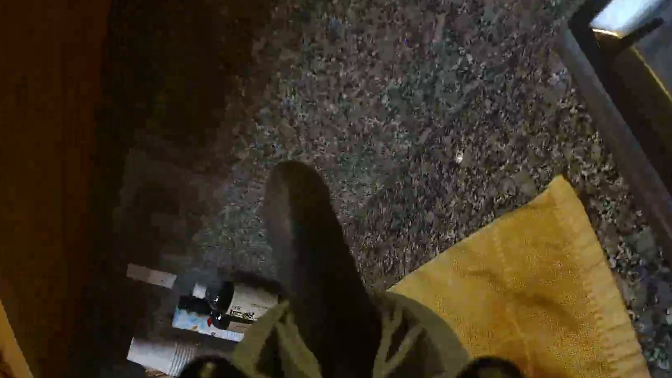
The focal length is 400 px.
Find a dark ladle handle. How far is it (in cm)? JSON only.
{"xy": [336, 318], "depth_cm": 9.4}
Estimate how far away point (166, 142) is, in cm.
59.2
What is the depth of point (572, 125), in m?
0.372
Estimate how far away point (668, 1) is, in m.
0.282
